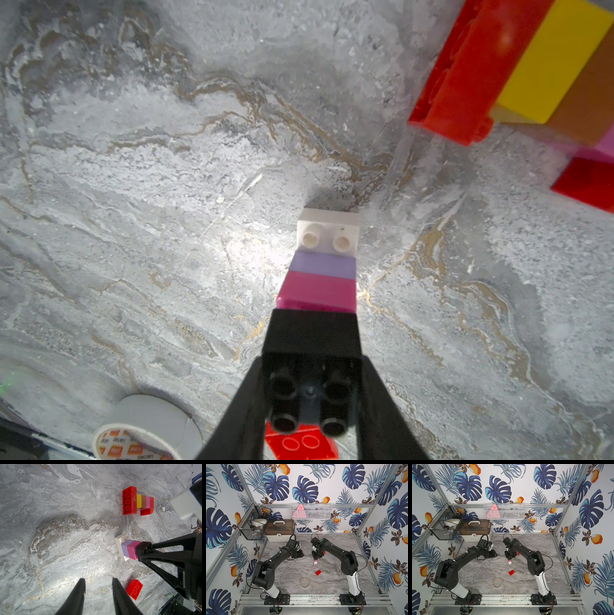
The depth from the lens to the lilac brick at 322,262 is 12.6 centimeters.
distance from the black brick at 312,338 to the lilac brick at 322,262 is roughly 4.3 centimeters
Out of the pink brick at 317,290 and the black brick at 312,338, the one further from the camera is the pink brick.
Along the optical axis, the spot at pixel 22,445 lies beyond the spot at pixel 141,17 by 16.0 centimeters.
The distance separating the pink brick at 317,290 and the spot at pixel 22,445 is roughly 40.1 centimeters.
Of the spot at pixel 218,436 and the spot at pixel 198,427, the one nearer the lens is the spot at pixel 218,436.
